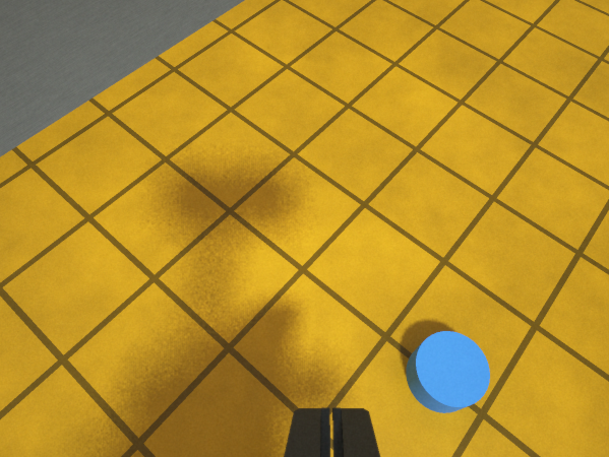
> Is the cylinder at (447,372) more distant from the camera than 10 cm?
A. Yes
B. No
A
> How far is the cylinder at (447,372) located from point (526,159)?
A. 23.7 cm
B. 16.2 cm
B
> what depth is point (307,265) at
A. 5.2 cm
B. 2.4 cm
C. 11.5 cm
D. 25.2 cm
D
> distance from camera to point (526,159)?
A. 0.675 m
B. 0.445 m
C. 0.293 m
C
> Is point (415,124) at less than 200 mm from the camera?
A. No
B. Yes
A
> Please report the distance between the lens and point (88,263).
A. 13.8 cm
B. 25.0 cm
B
